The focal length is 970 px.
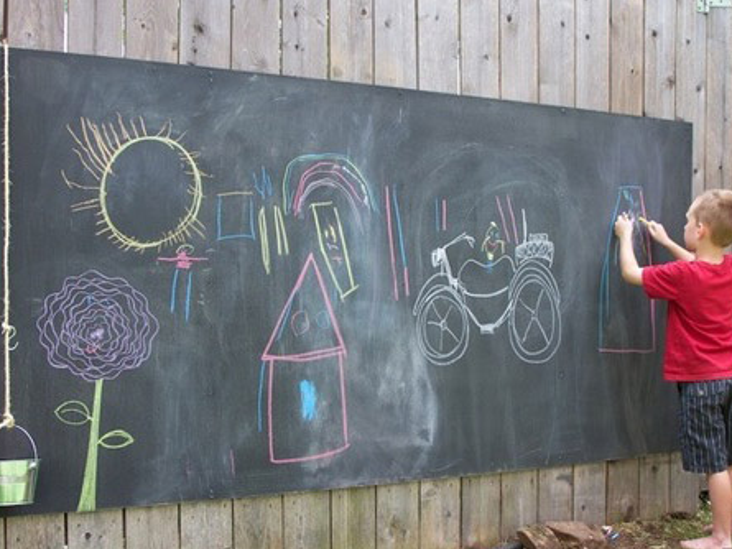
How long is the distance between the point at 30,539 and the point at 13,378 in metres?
0.56

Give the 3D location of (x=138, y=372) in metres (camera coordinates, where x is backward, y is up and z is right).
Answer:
(-3.44, -0.35, -0.80)

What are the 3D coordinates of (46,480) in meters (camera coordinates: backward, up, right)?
(-3.30, -0.70, -1.08)

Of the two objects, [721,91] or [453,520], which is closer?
[453,520]

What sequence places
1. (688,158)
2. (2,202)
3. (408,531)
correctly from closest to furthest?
(2,202) → (408,531) → (688,158)

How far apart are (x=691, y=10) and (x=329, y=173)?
2.30 metres

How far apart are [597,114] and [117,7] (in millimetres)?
2234

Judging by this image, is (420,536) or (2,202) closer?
(2,202)

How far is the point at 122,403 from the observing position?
3409 millimetres

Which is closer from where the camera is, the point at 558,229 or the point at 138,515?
the point at 138,515

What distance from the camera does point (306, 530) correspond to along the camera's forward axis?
3.80 meters

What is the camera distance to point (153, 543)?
11.5 ft

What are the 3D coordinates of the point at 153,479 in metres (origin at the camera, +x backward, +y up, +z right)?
(-3.47, -0.73, -0.76)

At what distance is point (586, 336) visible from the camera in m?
4.44

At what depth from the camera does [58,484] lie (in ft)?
10.9

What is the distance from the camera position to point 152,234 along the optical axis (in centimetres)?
346

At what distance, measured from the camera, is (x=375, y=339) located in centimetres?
389

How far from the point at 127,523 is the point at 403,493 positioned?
1.15 meters

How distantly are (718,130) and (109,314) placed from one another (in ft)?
10.7

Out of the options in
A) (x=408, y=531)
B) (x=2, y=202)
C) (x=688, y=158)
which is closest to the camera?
(x=2, y=202)

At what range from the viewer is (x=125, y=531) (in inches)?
136

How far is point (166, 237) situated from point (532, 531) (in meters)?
2.04

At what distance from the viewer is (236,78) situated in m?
3.64
